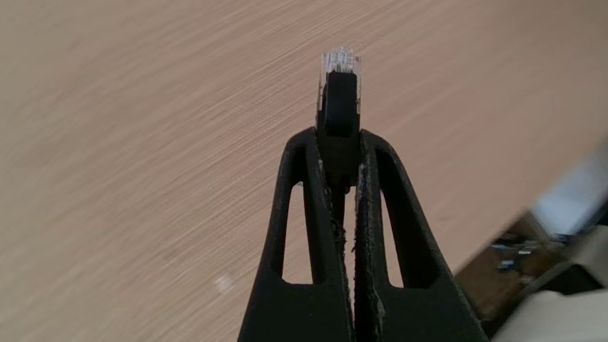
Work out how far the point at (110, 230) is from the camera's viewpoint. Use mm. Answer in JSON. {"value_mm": 298}
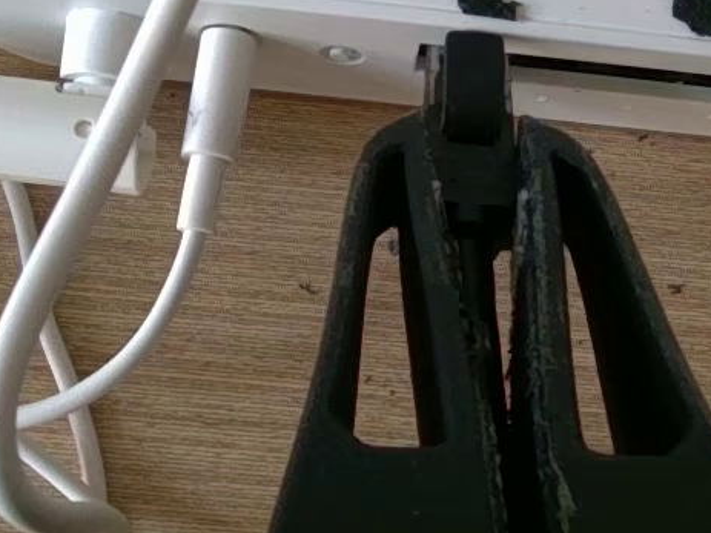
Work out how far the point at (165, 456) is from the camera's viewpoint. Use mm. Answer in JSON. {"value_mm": 153}
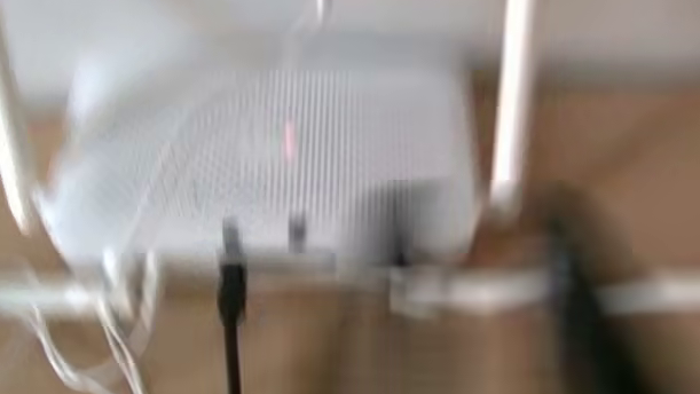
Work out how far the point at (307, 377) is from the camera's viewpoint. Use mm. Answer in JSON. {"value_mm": 324}
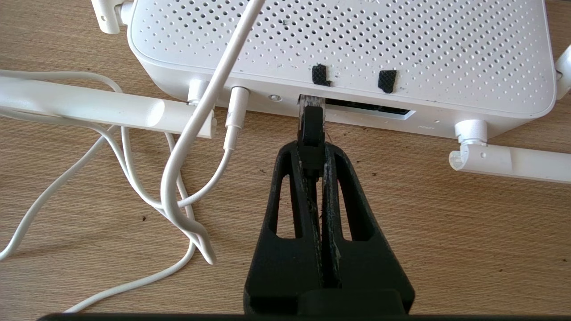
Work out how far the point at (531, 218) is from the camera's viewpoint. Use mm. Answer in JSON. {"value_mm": 154}
